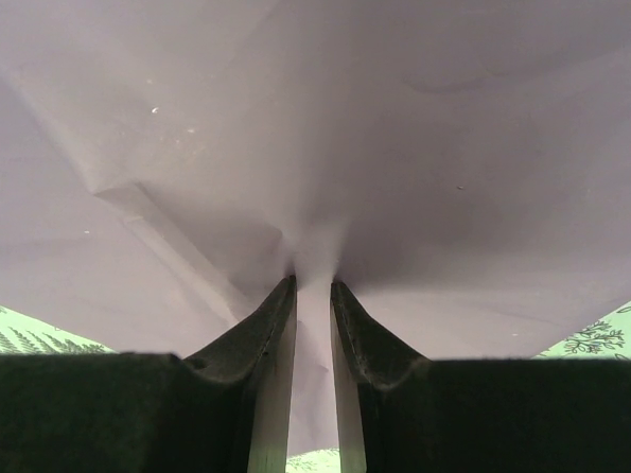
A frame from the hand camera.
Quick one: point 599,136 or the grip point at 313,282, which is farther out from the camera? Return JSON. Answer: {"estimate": "grip point at 313,282"}
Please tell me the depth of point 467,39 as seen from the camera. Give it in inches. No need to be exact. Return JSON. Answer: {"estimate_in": 3}
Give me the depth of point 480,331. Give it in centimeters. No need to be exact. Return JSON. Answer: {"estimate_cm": 14}
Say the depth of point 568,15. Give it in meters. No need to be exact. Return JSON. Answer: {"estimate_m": 0.08}
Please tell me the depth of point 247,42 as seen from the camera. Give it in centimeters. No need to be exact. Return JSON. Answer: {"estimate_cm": 9}
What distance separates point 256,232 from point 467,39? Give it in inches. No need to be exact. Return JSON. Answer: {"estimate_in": 3}
